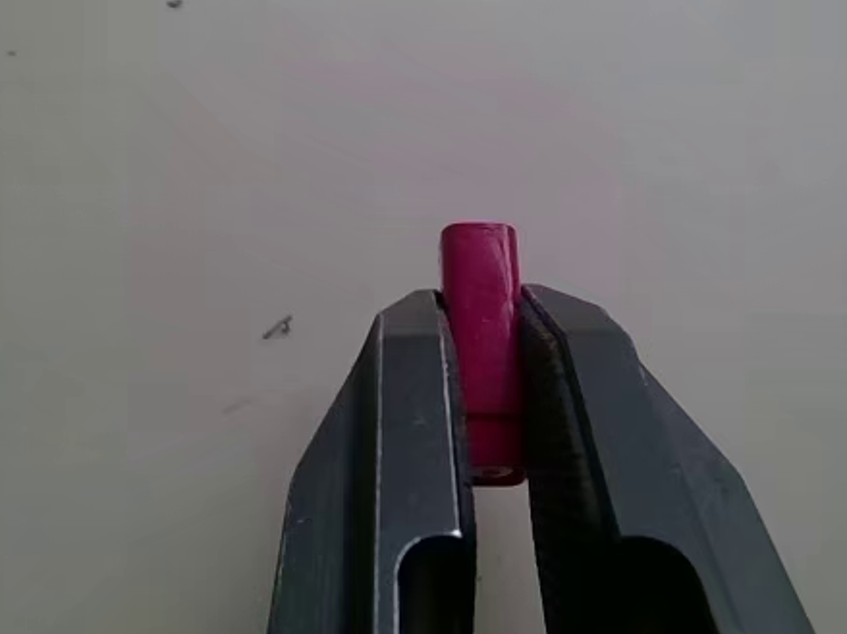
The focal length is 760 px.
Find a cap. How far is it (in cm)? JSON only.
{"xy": [481, 317], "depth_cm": 9.3}
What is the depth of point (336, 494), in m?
0.066
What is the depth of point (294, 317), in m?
0.124
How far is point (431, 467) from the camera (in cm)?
6.4
